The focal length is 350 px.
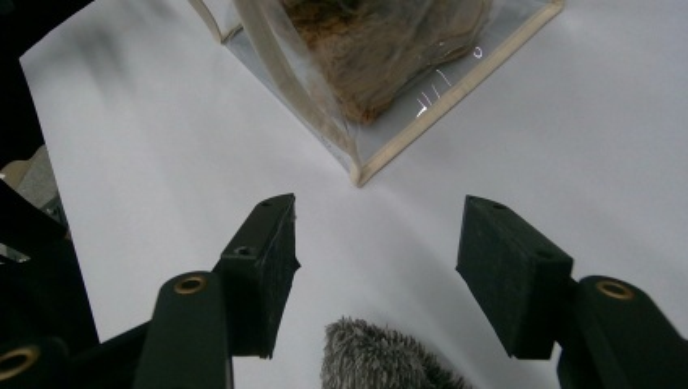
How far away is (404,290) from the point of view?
20.4cm

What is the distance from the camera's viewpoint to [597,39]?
23.8cm

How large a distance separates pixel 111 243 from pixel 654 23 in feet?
1.412

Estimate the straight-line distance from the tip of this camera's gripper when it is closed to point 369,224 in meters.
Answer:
0.118

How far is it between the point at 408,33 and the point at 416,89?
0.193ft

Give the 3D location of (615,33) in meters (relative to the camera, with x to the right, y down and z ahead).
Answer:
(0.184, -0.109, 0.237)

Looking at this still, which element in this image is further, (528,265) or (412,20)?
(412,20)

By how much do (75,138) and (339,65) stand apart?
12.95 inches

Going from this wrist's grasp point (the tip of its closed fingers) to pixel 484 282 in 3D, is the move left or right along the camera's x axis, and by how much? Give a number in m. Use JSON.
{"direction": "right", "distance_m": 0.026}

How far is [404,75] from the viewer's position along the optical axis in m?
0.247

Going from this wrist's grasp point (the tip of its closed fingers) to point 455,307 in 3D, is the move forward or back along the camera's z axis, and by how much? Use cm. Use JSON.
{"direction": "forward", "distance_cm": 8.0}

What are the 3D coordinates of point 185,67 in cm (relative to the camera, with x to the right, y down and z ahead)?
(-16.8, -13.5, 37.3)

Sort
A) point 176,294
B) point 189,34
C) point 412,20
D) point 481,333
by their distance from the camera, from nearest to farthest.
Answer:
1. point 176,294
2. point 481,333
3. point 412,20
4. point 189,34

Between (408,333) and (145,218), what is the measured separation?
0.230 m

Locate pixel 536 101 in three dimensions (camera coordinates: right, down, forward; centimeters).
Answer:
(12.7, -6.2, 23.2)

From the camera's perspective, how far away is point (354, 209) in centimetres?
23.7

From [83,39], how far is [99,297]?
0.381m

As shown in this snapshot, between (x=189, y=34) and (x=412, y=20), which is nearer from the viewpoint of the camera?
(x=412, y=20)

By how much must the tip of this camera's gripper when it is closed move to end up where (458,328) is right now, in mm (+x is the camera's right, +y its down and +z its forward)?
(52, 65, 74)

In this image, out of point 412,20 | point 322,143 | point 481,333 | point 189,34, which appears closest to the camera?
point 481,333

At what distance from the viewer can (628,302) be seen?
0.061 meters

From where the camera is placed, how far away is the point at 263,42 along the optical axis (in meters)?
0.156

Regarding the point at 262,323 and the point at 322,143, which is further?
the point at 322,143

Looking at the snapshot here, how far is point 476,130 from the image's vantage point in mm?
236

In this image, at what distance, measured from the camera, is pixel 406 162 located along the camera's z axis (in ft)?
0.790

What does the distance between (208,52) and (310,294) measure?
0.290m

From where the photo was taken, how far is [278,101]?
30.8 centimetres
